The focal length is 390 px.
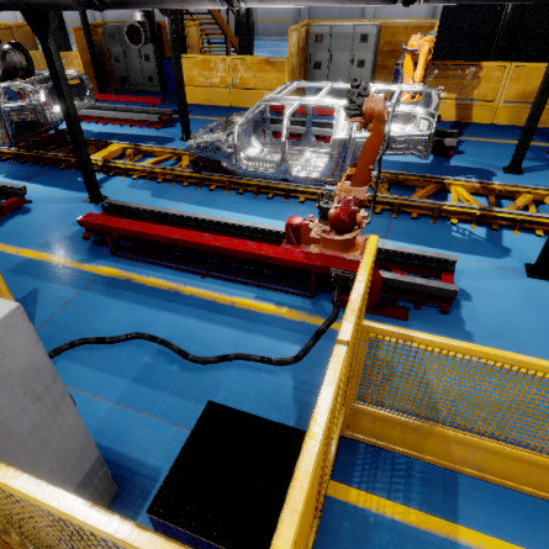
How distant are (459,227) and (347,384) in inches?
191

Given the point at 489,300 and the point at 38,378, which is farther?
the point at 489,300

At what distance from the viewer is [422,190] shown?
7890mm

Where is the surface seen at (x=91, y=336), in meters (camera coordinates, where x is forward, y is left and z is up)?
(4.91, 2.36, -0.80)

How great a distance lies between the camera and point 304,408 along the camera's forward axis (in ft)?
13.4

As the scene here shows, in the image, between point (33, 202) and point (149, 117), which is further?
point (149, 117)

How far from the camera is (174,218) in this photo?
6.87m

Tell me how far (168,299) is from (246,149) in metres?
4.74

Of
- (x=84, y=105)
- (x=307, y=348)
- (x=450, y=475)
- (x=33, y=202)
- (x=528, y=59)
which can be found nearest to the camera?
(x=450, y=475)

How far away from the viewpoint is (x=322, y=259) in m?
5.22

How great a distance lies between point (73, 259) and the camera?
20.7ft

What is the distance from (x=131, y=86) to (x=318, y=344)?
15.4 metres

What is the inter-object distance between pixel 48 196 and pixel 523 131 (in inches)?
390

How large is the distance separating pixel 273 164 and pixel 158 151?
3252 mm

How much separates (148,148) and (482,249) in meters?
7.79

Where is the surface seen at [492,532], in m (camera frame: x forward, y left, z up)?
(3.18, -1.75, -2.08)

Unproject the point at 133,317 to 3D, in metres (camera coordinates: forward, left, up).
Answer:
(5.20, 1.91, -0.59)

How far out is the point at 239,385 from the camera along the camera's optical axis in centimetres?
432

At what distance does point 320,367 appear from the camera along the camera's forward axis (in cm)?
454

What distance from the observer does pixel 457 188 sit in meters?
7.96

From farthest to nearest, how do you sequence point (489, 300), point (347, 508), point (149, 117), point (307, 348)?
point (149, 117) > point (489, 300) > point (307, 348) > point (347, 508)

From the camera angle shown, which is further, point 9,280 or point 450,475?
point 9,280

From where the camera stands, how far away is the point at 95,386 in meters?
4.28
